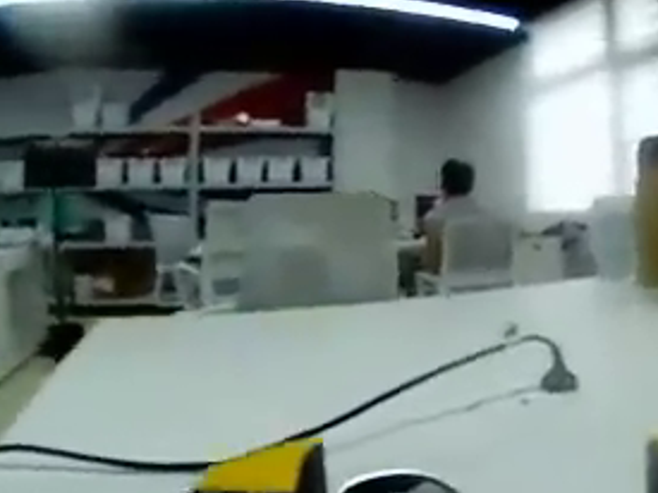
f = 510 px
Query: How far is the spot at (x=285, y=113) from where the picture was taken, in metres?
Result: 5.145
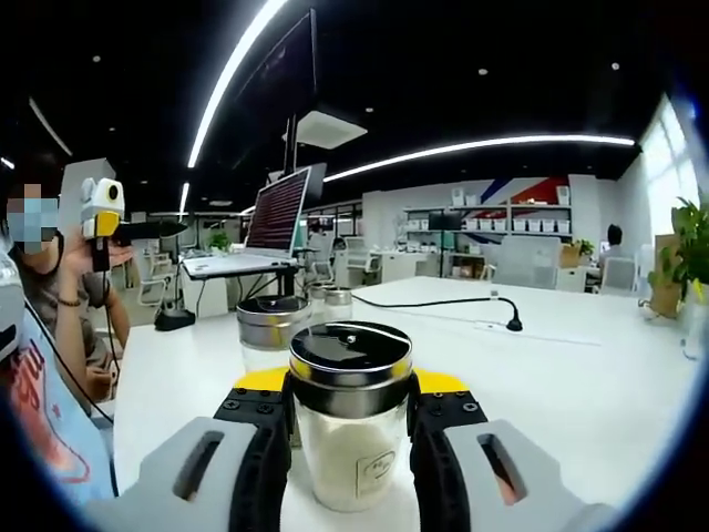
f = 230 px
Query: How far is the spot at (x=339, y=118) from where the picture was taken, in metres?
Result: 2.578
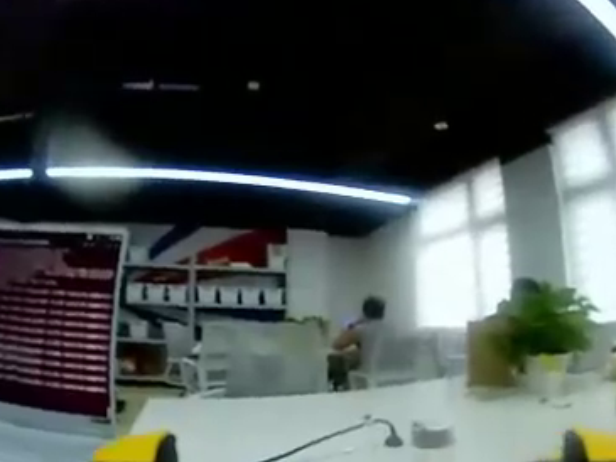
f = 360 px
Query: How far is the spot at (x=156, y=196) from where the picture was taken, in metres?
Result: 5.169
